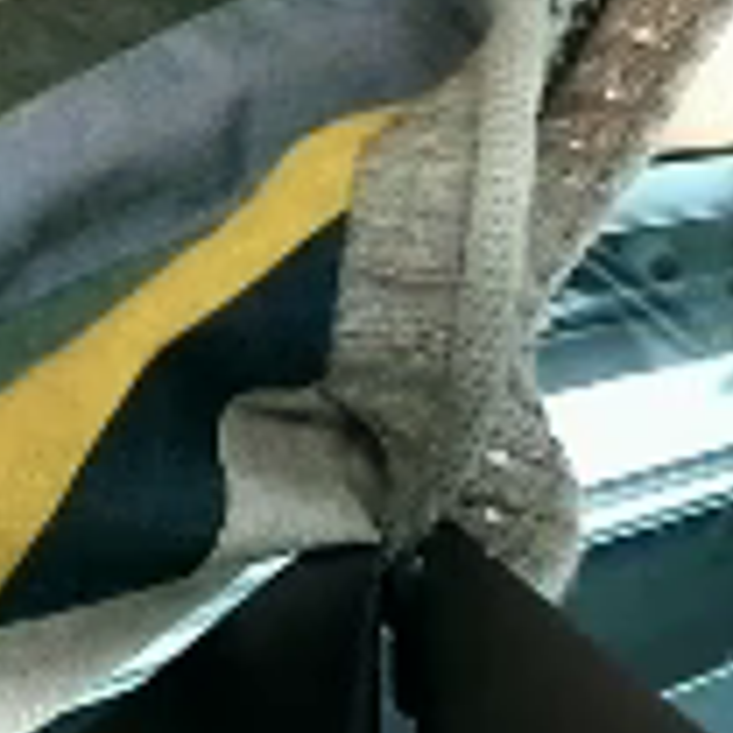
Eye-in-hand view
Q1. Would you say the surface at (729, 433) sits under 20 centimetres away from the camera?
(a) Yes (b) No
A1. b

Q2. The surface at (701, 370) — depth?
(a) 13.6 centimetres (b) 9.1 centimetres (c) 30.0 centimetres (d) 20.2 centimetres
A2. c

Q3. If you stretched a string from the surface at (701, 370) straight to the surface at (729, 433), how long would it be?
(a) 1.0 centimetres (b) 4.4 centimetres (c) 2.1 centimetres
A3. c

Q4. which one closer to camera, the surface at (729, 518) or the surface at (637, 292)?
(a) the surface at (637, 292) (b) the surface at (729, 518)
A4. a

